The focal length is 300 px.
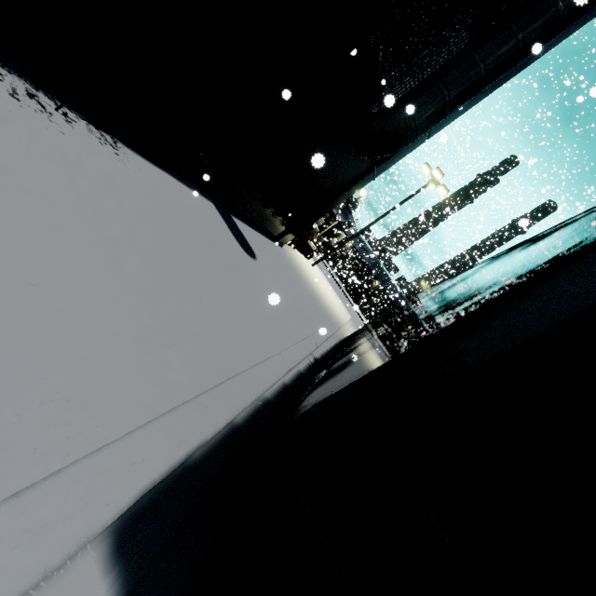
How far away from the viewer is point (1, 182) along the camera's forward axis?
2.28 meters

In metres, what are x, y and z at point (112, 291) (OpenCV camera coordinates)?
(-1.63, -0.05, 2.61)

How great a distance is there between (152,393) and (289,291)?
696 centimetres

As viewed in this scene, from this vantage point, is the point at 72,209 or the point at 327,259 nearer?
the point at 72,209

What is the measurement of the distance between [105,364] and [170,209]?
133 inches

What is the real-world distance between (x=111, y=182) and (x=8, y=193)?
5.18 feet

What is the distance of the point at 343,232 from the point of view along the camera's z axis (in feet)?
184

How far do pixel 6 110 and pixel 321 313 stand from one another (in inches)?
409

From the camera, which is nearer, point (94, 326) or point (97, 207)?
point (94, 326)

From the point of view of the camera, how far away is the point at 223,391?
310cm

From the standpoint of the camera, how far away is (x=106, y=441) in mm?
1819

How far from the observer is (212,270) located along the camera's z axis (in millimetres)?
4844

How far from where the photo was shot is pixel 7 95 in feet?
9.76

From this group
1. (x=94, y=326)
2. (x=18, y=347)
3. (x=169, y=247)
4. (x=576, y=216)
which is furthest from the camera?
(x=169, y=247)

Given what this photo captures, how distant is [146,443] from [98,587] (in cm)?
69

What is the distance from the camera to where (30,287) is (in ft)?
6.50

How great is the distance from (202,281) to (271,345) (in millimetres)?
1645

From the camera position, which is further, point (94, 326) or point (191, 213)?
point (191, 213)

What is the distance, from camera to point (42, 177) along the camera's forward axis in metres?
2.70

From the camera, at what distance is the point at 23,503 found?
4.34 feet

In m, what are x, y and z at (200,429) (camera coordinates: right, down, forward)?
(-0.81, 1.10, 2.49)

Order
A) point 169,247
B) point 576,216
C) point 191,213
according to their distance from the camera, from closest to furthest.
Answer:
point 576,216 < point 169,247 < point 191,213

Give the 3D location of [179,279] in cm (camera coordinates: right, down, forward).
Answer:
(-149, -23, 374)
